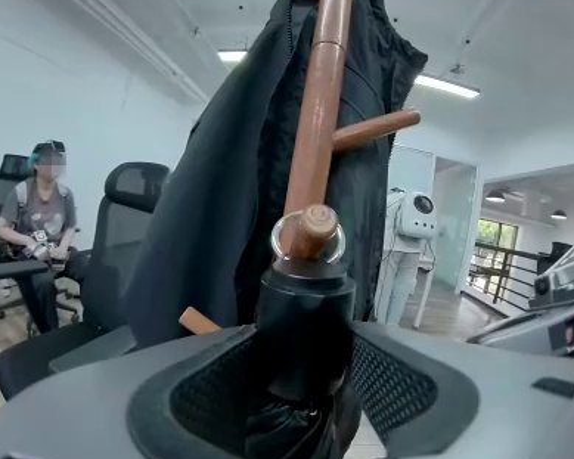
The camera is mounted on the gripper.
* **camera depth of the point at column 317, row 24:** 0.16 metres
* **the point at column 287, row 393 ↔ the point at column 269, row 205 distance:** 0.16 metres
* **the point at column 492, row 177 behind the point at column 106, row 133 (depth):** 0.59 metres
